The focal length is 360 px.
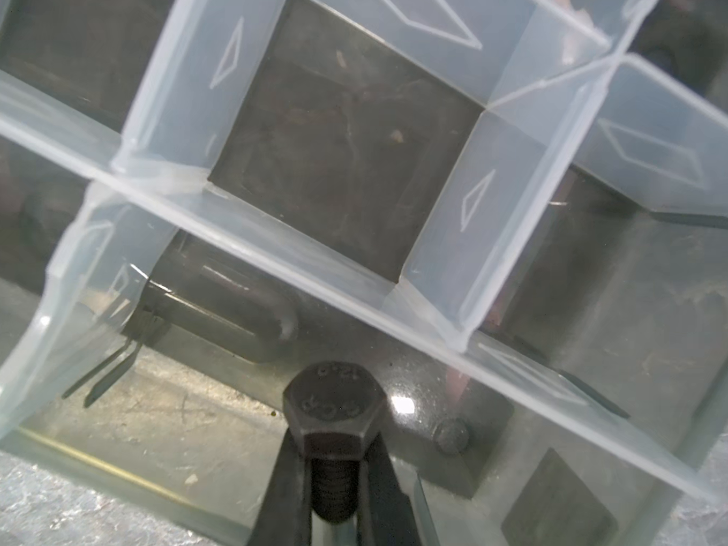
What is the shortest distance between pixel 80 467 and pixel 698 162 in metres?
0.160

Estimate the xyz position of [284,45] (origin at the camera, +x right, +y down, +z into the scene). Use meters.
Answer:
(-0.026, -0.069, 0.111)

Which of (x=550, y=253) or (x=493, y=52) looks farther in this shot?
(x=550, y=253)

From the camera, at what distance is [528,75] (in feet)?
0.287

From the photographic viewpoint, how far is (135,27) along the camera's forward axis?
0.337 ft

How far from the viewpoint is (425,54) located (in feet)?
0.344

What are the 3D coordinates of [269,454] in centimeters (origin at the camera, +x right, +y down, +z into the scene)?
(-3.6, 6.4, 13.9)

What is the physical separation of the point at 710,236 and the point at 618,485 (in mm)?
74

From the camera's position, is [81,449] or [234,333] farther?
[234,333]

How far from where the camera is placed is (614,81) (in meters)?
0.076

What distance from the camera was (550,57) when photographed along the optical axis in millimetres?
77

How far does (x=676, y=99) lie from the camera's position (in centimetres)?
7.3

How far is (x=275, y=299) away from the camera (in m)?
0.126

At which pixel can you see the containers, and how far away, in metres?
(186, 65), 0.066 metres

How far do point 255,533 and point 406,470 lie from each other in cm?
9.2

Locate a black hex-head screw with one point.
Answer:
[334,399]

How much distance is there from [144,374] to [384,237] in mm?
98

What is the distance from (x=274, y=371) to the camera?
0.431 ft
